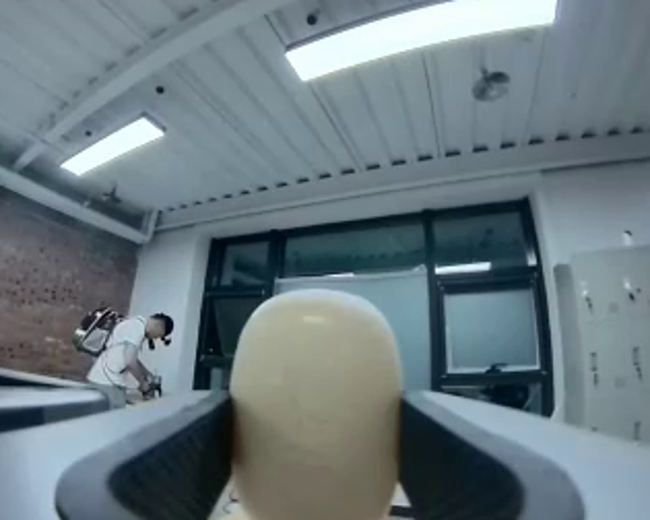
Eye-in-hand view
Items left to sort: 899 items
Question: Distance from pixel (x=149, y=275) to the spot at pixel (x=316, y=405)? No need to be exact.
Answer: ~14 ft

Question: Please report how much more distance separates the camera from pixel (x=106, y=19) than from the spot at pixel (x=316, y=405). No need to be exact.
Answer: ~4 ft

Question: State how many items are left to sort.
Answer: There are 899 items left to sort.

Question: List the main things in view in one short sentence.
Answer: In view are a smooth cream-colored object between two gripper jaws, a person with a backpack, dark-framed windows, a brick wall, white lockers or cabinets, and ceiling lights.

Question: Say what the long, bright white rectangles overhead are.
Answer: Ceiling lights

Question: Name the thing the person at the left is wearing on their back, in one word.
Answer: Backpack

Question: Camera-to-pixel (x=149, y=351) range? No need to be exact.
Answer: ~11 ft

Question: Depth of pixel (x=228, y=228) from the viewer? No need to be exact.
Answer: ~11 ft

